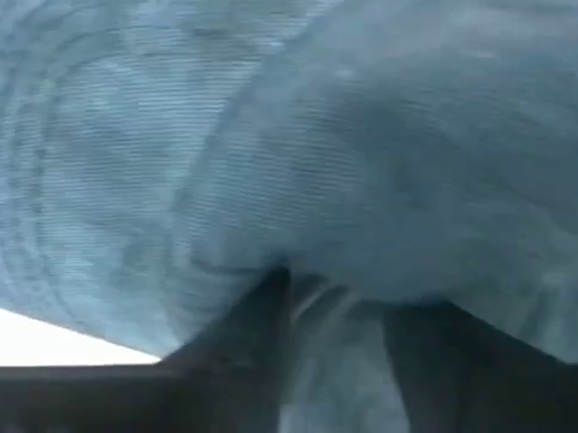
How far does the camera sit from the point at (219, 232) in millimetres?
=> roughly 92 mm
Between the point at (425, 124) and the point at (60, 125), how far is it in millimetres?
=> roughly 83 mm
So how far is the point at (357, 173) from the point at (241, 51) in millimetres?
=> roughly 36 mm
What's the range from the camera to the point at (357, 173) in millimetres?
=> roughly 85 mm
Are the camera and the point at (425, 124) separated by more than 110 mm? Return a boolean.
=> false
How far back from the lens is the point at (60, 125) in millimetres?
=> roughly 94 mm
